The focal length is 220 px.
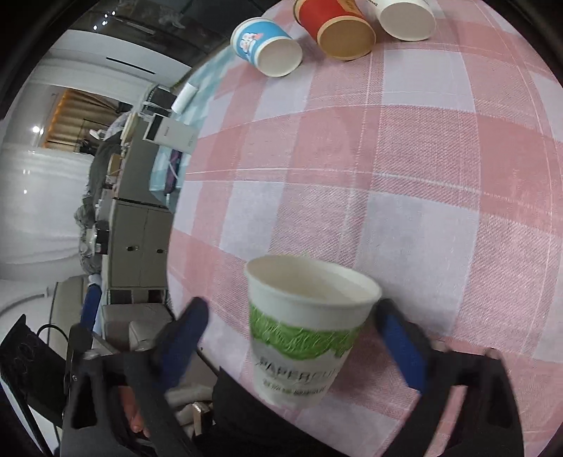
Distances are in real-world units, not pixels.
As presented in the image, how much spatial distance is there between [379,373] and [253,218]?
171 mm

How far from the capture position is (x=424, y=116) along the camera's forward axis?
113 millimetres

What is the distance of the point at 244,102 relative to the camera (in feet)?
0.793

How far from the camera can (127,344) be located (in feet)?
3.140

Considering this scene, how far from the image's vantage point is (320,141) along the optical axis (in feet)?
0.542

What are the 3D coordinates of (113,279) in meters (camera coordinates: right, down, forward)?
(-0.873, 0.178, 0.788)

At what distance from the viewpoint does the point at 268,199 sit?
19.4 cm

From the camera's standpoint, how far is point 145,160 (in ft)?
2.632

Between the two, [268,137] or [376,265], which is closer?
[376,265]

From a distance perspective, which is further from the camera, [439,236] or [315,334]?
[439,236]

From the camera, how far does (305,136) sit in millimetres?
175

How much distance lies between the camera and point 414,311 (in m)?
0.113

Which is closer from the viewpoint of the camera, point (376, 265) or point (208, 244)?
point (376, 265)

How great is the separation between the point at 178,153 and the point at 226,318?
573mm

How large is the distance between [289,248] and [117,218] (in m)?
1.010

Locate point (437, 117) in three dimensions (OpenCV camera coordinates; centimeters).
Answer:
(10.4, -9.0, 10.7)

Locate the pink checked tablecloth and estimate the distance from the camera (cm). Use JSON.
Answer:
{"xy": [405, 176], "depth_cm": 12.4}

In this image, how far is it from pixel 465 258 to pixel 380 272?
5.7 centimetres
